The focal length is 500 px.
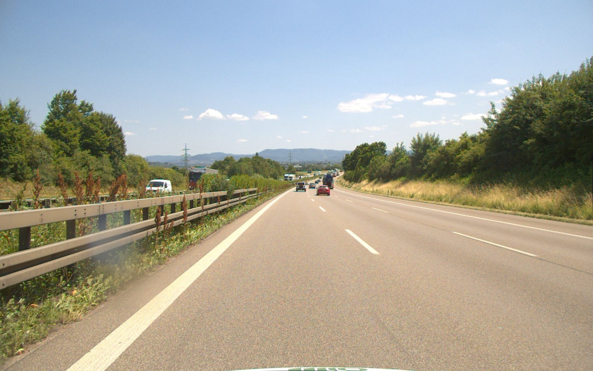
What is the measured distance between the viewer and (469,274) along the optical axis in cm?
878

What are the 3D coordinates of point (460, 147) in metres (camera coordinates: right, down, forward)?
(19.82, -4.15, 62.02)

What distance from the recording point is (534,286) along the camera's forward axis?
311 inches

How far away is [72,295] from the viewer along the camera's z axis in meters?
6.38

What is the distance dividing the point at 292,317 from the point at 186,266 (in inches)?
156

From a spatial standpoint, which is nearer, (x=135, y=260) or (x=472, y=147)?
(x=135, y=260)

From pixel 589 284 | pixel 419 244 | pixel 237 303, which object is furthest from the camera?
pixel 419 244

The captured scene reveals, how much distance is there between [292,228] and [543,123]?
106 feet

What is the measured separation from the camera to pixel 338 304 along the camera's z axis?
6543mm

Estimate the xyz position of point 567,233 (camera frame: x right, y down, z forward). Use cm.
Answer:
(906, 166, 1696)

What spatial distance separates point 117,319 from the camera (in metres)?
5.64

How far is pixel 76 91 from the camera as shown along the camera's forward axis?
63351 millimetres

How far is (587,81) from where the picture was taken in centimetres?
3630

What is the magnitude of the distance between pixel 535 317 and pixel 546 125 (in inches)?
1386

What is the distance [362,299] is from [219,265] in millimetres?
3621

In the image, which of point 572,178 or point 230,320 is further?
point 572,178

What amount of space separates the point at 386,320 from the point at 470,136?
60.1 metres

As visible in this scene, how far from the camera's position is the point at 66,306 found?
18.5 feet

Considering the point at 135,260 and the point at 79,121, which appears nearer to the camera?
the point at 135,260

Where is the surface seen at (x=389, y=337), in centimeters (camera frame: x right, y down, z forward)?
(90, 151, 511)

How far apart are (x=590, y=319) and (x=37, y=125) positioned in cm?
5932

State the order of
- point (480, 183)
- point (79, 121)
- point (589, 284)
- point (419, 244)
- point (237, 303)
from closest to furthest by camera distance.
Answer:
point (237, 303), point (589, 284), point (419, 244), point (480, 183), point (79, 121)

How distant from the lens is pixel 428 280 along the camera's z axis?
8.20 metres
